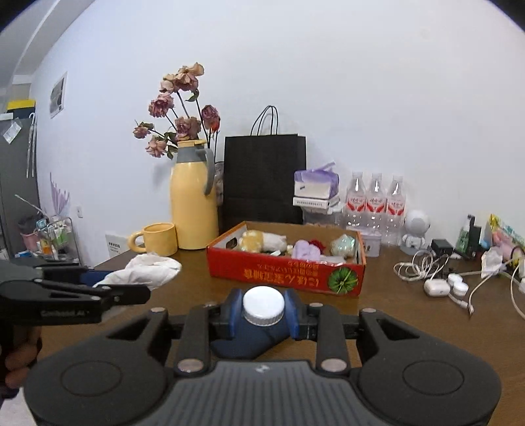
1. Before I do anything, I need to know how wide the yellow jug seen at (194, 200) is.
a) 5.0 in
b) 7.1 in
a
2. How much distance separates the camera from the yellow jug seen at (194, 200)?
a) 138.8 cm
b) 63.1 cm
b
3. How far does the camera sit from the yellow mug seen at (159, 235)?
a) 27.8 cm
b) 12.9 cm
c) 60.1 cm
c
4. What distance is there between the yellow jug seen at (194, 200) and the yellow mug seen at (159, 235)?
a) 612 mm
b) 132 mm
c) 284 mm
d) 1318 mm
b
